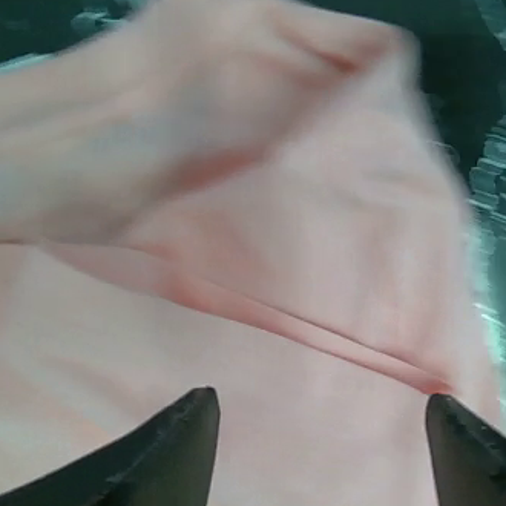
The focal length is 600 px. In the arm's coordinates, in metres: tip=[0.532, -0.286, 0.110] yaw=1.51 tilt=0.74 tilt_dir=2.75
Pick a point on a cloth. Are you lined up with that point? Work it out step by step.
Cloth: at (207, 197)
Where the gripper would land if lowered vertically: (262, 338)
Error right in the picture: about -0.019 m
Error up in the picture: about 0.053 m
Picture right, in the arm's axes = (cos(yaw), sin(yaw)) = (cos(1.51), sin(1.51)) = (0.061, 0.998)
Picture up, in the arm's axes = (-sin(yaw), cos(yaw)) = (-0.998, 0.061)
Move = error right * picture right + error up * picture up = -0.019 * (0.061, 0.998) + 0.053 * (-0.998, 0.061) = (-0.054, -0.016) m
Target = tip + move = (0.532, -0.286) + (-0.054, -0.016) = (0.478, -0.302) m
Length of the move = sqrt((-0.054)^2 + (-0.016)^2) = 0.056 m
Lined up (within 0.02 m)? 0.056 >= 0.02, so no
